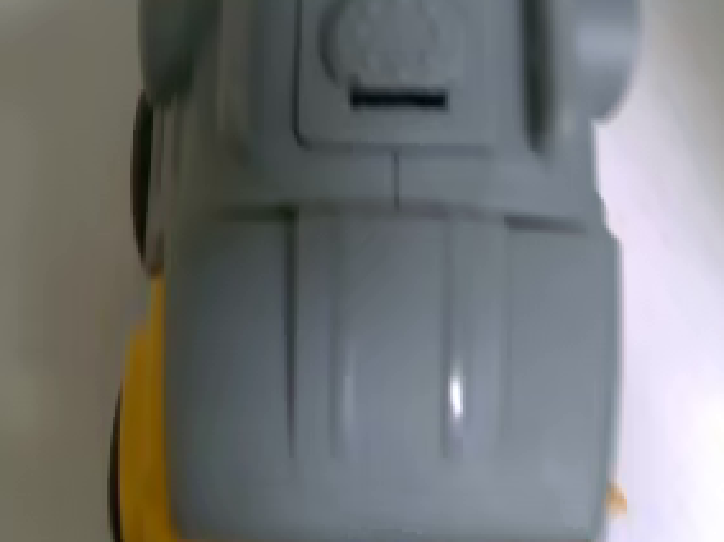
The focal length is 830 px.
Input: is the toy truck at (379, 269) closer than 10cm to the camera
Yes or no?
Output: Yes.
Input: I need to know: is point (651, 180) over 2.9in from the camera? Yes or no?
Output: Yes.
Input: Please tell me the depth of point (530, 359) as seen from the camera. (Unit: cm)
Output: The depth is 7.0cm.
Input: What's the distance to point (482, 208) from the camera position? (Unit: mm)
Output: Depth: 70mm.
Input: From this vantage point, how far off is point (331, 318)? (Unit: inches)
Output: Its depth is about 2.7in.
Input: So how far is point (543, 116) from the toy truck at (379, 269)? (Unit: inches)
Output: Somewhere around 0.8in.
